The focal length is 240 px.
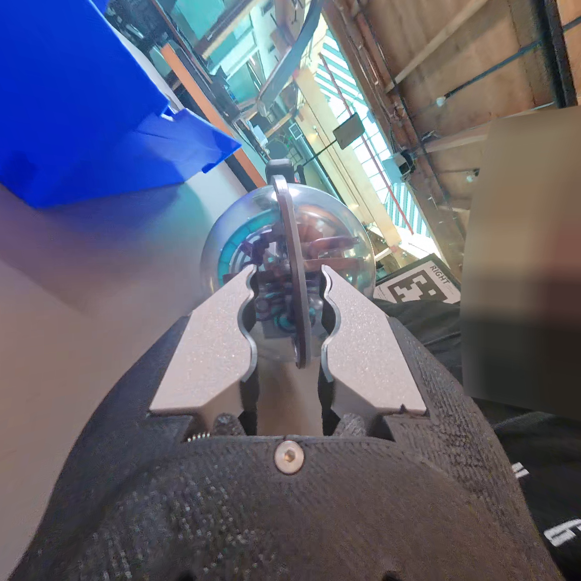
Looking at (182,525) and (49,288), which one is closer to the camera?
(182,525)

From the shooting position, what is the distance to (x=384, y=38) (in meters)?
4.13

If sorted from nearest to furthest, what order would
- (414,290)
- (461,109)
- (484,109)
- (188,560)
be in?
(188,560) < (414,290) < (484,109) < (461,109)

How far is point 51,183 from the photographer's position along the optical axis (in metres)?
0.13

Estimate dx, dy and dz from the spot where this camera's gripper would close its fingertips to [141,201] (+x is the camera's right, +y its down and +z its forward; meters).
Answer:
(-0.146, -0.073, 0.086)

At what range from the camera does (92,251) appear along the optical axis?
0.16 metres

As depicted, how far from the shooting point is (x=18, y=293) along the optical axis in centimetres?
11.2

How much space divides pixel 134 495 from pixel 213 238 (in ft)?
0.47

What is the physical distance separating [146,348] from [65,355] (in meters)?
0.04

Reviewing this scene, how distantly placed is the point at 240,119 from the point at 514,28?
321.2 cm

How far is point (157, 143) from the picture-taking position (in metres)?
0.16

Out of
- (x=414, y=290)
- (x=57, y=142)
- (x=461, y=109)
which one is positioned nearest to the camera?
(x=57, y=142)

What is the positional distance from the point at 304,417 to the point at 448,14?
4.71 metres

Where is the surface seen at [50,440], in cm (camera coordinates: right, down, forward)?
(-9.2, 5.8, 9.3)

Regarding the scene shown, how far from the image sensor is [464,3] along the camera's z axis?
105.25 inches

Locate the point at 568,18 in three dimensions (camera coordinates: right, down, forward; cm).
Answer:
(229.0, -224.0, 200.9)

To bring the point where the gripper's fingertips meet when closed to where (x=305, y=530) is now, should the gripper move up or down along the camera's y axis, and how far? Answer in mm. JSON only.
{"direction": "down", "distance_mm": 55}

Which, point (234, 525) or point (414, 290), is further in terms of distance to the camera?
point (414, 290)

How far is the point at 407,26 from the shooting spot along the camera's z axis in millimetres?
3554

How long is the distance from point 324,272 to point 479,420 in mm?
81

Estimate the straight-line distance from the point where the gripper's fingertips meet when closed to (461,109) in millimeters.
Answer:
5001

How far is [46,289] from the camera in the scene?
122 millimetres

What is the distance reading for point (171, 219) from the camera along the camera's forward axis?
10.63 inches

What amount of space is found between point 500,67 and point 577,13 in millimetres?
847

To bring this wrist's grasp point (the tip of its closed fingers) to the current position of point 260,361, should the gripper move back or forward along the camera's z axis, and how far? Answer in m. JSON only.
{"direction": "forward", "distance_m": 0.108}

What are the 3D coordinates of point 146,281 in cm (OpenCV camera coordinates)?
(-10.9, -0.7, 18.3)

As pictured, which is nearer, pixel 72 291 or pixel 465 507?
pixel 465 507
